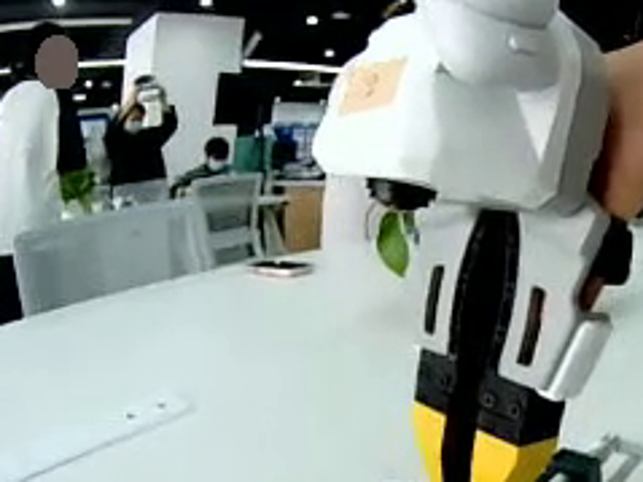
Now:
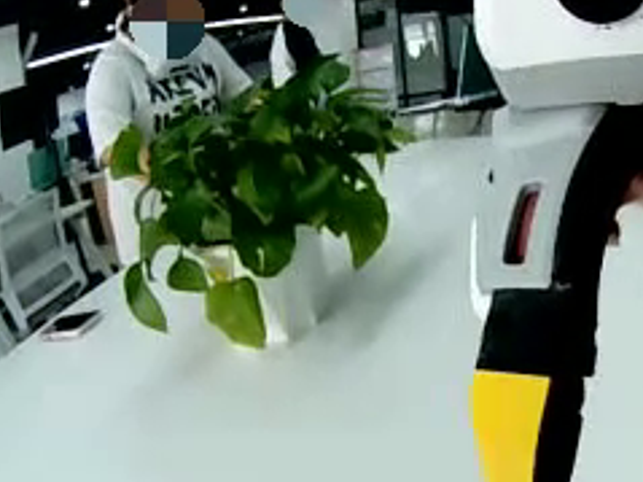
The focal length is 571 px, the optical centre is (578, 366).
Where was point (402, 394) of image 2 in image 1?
[611, 374]
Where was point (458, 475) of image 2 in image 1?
out of view
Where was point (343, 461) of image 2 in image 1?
hidden
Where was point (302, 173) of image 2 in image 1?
hidden
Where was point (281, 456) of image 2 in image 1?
hidden
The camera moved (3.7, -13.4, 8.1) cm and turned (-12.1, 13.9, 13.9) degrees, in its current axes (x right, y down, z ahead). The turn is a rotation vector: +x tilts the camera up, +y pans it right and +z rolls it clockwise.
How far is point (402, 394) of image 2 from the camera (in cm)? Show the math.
Same point in image 1: (611, 374)
Lens distortion: too large to triangulate
Depth: about 50.4 cm
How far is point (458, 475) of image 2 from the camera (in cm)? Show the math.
Same point in image 1: out of view, so can't triangulate
Depth: about 41.1 cm
